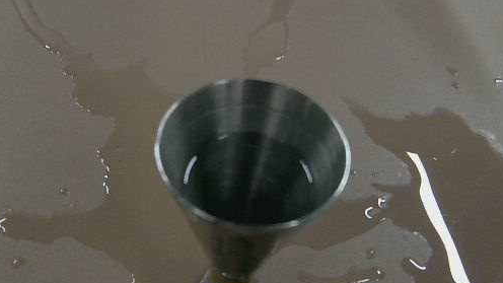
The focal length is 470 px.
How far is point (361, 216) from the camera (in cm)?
24.0
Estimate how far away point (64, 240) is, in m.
0.215
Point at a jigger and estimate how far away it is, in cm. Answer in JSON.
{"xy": [254, 157], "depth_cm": 13.8}
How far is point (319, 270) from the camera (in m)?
0.215
